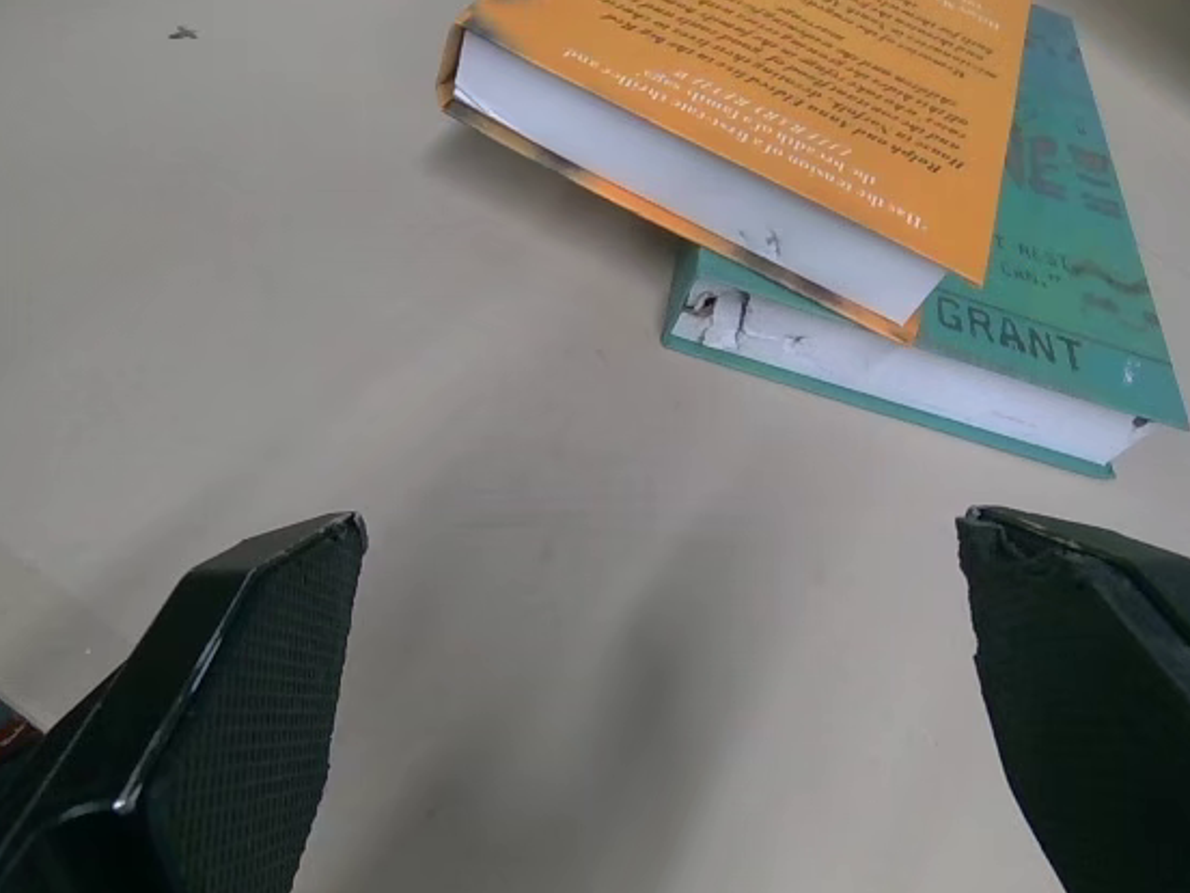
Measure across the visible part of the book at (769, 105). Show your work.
True size ≈ 17.3 cm
Edges: (445, 52), (1002, 144)
Size in pixels = √((1002 − 445)² + (144 − 52)²) = 565 px
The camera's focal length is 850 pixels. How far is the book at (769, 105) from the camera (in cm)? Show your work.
Depth = focal length × true size ÷ size in pixels = 850 × 17.3 ÷ 565 = 26.0 cm
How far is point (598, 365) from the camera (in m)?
0.247
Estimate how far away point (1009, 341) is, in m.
0.261
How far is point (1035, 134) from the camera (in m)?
0.334
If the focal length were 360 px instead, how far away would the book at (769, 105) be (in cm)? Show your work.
Depth = focal length × true size ÷ size in pixels = 360 × 17.3 ÷ 565 = 11.0 cm
